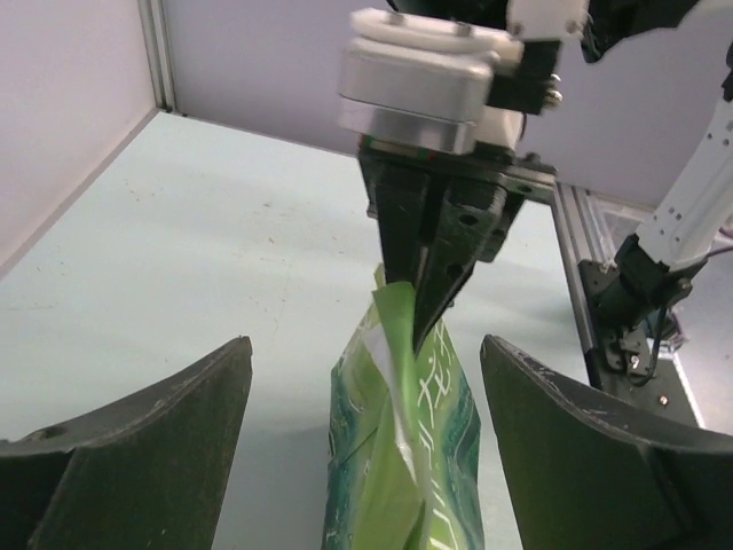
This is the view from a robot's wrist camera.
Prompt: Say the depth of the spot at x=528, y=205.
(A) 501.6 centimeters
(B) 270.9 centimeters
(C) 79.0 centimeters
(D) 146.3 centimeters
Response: (C) 79.0 centimeters

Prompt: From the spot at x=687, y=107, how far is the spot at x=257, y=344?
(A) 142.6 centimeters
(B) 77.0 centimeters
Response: (B) 77.0 centimeters

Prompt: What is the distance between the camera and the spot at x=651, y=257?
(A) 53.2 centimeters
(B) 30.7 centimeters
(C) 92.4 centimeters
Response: (A) 53.2 centimeters

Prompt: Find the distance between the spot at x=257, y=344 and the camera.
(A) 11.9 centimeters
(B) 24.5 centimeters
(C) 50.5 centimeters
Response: (C) 50.5 centimeters

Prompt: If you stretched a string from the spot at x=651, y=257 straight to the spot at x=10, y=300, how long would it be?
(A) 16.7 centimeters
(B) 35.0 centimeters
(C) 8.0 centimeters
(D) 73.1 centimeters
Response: (D) 73.1 centimeters

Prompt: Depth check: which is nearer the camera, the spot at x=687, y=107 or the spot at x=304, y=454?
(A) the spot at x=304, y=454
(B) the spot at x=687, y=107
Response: (A) the spot at x=304, y=454

